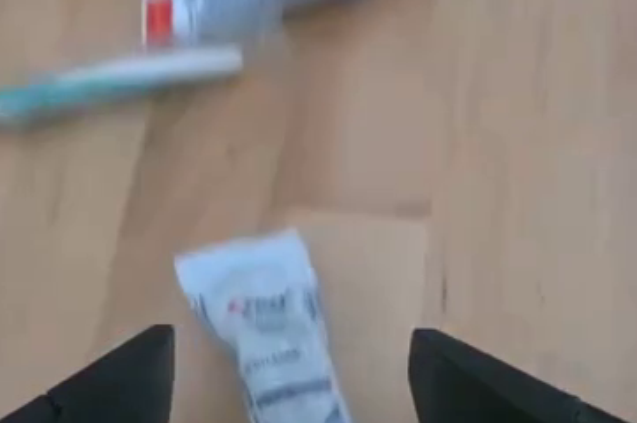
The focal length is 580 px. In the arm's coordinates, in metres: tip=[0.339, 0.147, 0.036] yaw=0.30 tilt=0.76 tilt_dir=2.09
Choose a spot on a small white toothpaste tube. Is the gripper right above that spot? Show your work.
Small white toothpaste tube: at (281, 392)
Where the gripper would land: (319, 373)
Error right in the image ~ -0.009 m
Error up in the image ~ -0.005 m
Image right, in the arm's axes = (cos(yaw), sin(yaw)) = (cos(0.30), sin(0.30)) = (0.955, 0.296)
Image up, in the arm's axes = (-sin(yaw), cos(yaw)) = (-0.296, 0.955)
Move = error right * image right + error up * image up = -0.009 * (0.955, 0.296) + (-0.005) * (-0.296, 0.955) = (-0.007, -0.007) m
Goal = tip + move = (0.339, 0.147) + (-0.007, -0.007) = (0.332, 0.140) m
Distance to move = sqrt((-0.007)**2 + (-0.007)**2) = 0.010 m
Lined up (within 0.02 m)? 0.010 < 0.02, so yes
